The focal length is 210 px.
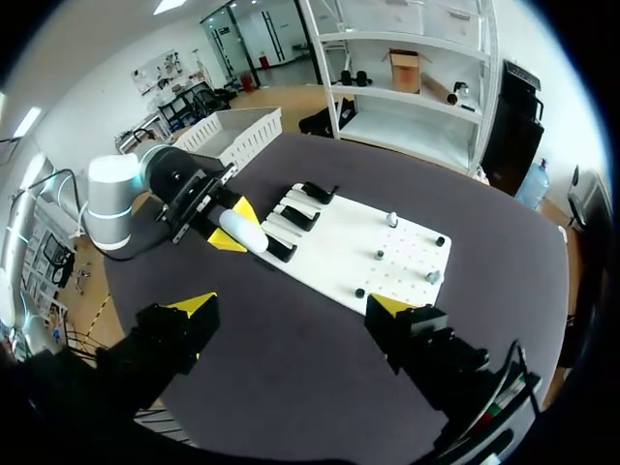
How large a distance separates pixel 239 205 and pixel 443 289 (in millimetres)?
288

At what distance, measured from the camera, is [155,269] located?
36.4 centimetres

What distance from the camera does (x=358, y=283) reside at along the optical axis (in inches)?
10.08

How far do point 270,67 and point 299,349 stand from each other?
486.3cm

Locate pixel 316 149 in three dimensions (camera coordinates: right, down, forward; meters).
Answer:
(0.044, -0.183, 0.467)

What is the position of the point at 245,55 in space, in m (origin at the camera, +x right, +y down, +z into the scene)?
(-1.080, -3.512, 3.022)

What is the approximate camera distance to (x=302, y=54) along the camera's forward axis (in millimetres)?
3288

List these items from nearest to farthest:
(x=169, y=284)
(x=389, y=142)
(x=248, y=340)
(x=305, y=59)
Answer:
(x=248, y=340)
(x=169, y=284)
(x=389, y=142)
(x=305, y=59)

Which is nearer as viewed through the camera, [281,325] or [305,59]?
[281,325]

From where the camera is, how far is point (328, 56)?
2.369 metres

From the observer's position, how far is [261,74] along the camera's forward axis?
11.621 feet

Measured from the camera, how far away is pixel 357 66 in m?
1.293

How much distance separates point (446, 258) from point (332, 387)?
233 millimetres

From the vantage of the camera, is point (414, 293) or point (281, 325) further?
point (281, 325)

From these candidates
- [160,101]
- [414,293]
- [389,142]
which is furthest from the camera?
[160,101]

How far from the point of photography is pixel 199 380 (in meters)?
0.218

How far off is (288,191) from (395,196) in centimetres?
20.4

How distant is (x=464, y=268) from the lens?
224 millimetres

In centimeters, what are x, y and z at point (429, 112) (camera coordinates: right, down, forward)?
(112.1, -96.7, 128.1)

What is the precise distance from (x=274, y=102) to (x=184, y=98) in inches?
62.39

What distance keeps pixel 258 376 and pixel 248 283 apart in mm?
143

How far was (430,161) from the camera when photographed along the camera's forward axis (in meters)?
1.203

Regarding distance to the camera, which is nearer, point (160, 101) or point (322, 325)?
point (322, 325)
